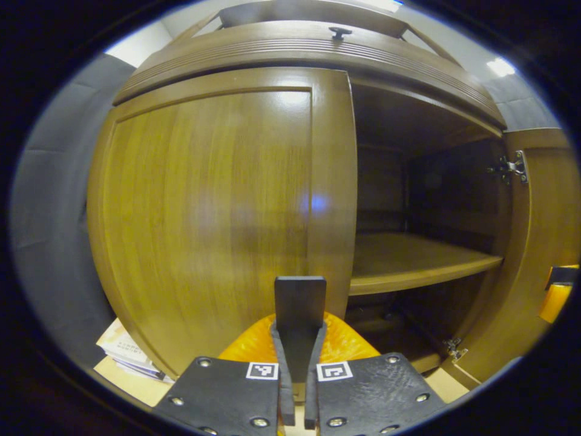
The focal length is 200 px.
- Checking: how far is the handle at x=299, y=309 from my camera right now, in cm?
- The handle at x=299, y=309 sits about 10.8cm away.
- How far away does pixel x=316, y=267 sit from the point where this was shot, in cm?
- About 13.6cm.
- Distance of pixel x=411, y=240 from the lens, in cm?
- Roughly 36.4cm.
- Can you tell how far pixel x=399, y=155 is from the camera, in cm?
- Depth: 46.9cm.
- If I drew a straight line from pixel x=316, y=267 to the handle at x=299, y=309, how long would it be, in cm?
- Best guess: 3.9cm.
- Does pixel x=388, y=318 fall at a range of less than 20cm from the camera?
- No
